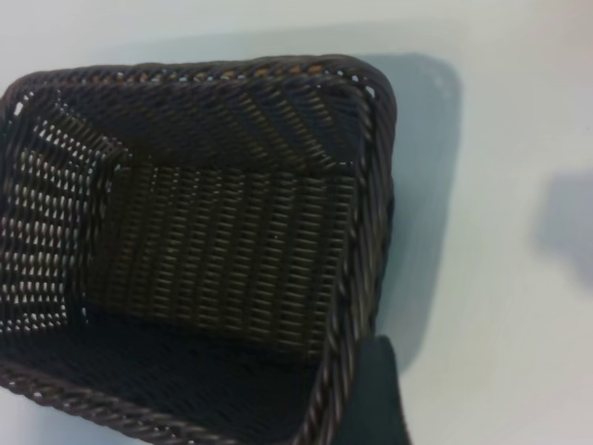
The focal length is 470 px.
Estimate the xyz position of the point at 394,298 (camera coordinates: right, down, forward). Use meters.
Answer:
(0.063, 0.057, 0.316)

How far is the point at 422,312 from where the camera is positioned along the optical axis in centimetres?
30.5

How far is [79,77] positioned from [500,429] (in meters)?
0.342

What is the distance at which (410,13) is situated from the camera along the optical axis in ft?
1.247

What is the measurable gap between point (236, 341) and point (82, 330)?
0.130m

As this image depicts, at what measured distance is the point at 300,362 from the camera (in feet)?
1.027

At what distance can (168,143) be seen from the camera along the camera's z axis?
375 mm

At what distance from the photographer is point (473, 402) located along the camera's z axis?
0.276 m

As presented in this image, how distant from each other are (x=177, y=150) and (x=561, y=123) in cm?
27.6

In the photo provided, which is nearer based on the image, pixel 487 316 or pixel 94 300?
pixel 487 316

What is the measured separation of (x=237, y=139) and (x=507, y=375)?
226 mm

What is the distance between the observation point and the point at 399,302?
31.4cm

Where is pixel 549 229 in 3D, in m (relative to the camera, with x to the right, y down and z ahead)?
(0.152, 0.010, 0.291)

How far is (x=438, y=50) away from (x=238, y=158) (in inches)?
6.79

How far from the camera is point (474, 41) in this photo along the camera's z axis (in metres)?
0.353

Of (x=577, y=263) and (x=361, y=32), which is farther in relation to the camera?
(x=361, y=32)

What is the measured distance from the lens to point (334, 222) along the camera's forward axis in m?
0.335

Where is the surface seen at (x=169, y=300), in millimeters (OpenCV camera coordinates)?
(-101, 69, 371)

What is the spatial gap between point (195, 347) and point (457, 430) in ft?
0.596

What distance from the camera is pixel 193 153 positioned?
0.376m
